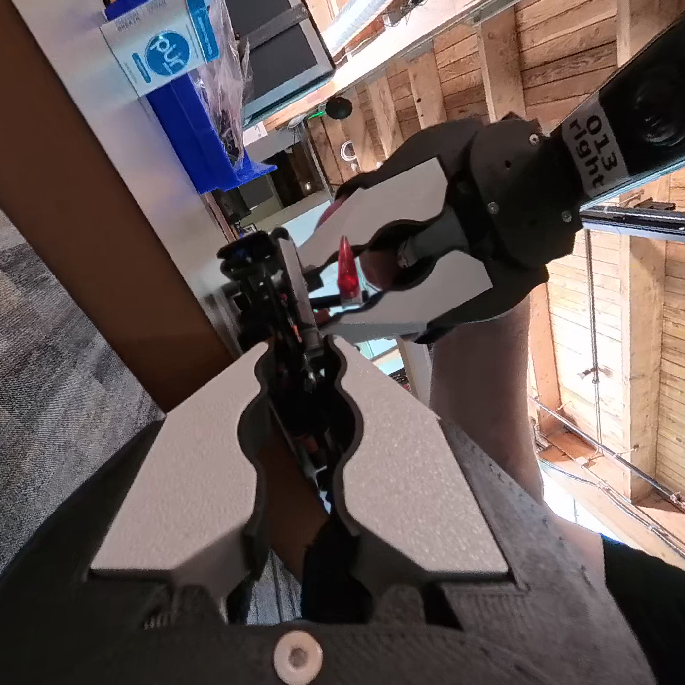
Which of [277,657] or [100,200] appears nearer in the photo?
[277,657]

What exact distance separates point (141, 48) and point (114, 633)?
36.8 centimetres

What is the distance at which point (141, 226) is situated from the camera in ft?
0.36

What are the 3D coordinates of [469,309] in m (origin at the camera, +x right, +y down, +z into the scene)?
(0.058, -0.014, 0.199)

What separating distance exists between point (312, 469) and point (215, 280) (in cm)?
10.5

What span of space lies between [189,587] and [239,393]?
52 mm

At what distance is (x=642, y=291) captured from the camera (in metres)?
3.33

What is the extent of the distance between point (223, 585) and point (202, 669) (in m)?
0.02

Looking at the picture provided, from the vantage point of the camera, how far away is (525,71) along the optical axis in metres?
3.67

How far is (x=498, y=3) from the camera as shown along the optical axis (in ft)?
10.75

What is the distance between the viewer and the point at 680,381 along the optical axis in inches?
140.64

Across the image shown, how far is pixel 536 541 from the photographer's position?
2.67 inches

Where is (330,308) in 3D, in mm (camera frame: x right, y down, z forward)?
(-8, -15, 195)

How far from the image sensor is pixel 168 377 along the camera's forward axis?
128mm

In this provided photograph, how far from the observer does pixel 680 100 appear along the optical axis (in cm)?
15.4

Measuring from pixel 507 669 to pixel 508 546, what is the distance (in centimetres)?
2.2

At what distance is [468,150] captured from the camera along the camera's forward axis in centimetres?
20.5

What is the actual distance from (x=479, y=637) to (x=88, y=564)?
60 millimetres

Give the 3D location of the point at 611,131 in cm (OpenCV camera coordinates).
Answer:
(10.7, -8.4, 18.6)
